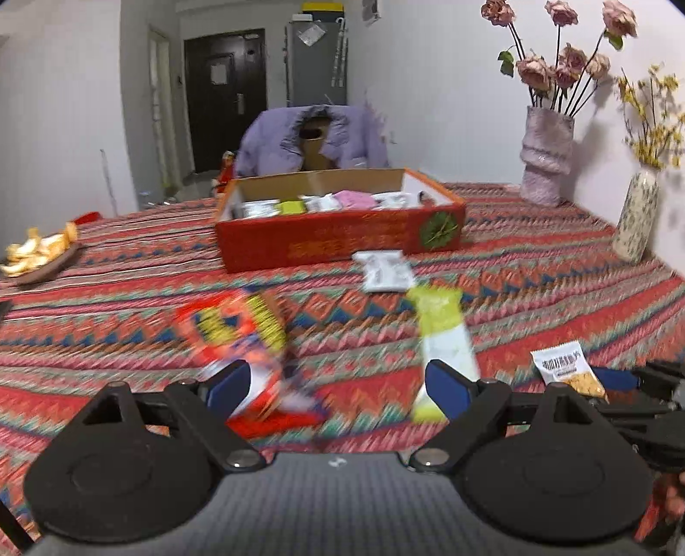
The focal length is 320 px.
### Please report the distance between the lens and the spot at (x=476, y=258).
16.6 inches

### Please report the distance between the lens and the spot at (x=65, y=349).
9.9 inches

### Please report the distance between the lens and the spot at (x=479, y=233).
19.5 inches

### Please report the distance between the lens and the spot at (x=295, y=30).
89.7 inches

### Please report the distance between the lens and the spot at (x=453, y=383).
4.4 inches

